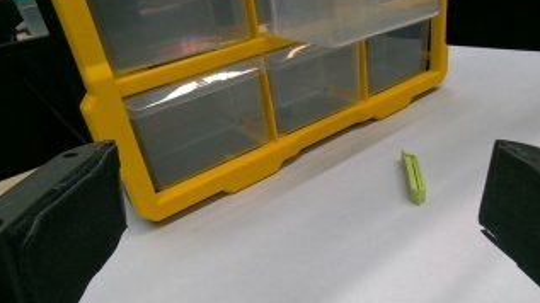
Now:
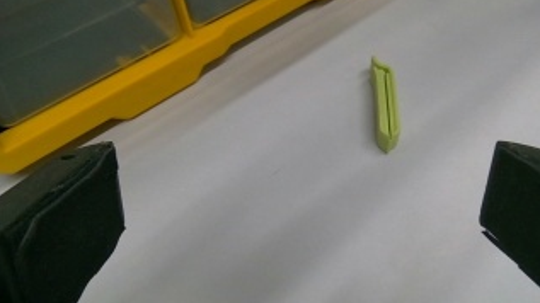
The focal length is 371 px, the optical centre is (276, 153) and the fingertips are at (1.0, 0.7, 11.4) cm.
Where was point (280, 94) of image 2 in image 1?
[338, 176]
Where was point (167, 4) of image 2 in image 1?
[262, 121]
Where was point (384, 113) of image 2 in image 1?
[413, 177]
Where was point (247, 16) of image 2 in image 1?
[313, 130]
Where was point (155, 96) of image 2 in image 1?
[251, 178]
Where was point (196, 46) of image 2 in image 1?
[279, 146]
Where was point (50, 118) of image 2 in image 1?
[185, 186]
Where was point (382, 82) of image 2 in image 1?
[410, 163]
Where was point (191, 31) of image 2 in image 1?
[276, 138]
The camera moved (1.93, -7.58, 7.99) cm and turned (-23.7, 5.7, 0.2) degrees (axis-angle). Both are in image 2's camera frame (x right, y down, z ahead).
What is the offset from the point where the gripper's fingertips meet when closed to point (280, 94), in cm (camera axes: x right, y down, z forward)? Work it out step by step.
Match in image 1: (338, 176)
Lens distortion: small
With the camera's turn undone = (338, 176) rotated by (23.7, -5.7, -0.2) degrees = (303, 17)
Disparity in y = 17 - 94 = -77 px
Pixels from centre = 17 - 153 = -136 px
Depth = (focal length * move down - pixels from centre * move ahead) / disparity = (371 * (-7.58) - (-136) * 7.99) / (-77) = (-2812.18 - (-1086.64)) / (-77) = -1725.54 / (-77) = 22.4 cm
Right of the camera = (x - centre x) * depth / focal length = (280 - 276) * 22.4 / 371 = 0.2 cm
Down from the camera = (y - centre y) * depth / focal length = (94 - 153) * 22.4 / 371 = -3.6 cm
Offset = (right, down, depth) - fingertips = (0.2, -3.6, 22.4) - (1.0, 0.7, 11.4) = (-0.8, -4.3, 11.0) cm
If I closed now, would that point be between the fingertips? no
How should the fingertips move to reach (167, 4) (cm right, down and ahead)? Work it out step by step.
Match in image 1: (262, 121)
Lens distortion: small
With the camera's turn undone = (262, 121) rotated by (23.7, -5.7, -0.2) degrees = (219, -51)
Disparity in y = -51 - 4 = -55 px
Pixels from centre = -51 - 153 = -204 px
Depth = (focal length * move down - pixels from centre * move ahead) / disparity = (371 * (-7.58) - (-204) * 7.99) / (-55) = (-2812.18 - (-1629.96)) / (-55) = -1182.22 / (-55) = 21.5 cm
Right of the camera = (x - centre x) * depth / focal length = (167 - 276) * 21.5 / 371 = -6.3 cm
Down from the camera = (y - centre y) * depth / focal length = (4 - 153) * 21.5 / 371 = -8.6 cm
Offset = (right, down, depth) - fingertips = (-6.3, -8.6, 21.5) - (1.0, 0.7, 11.4) = (-7.3, -9.3, 10.1) cm
If I closed now, would that point be between the fingertips? no
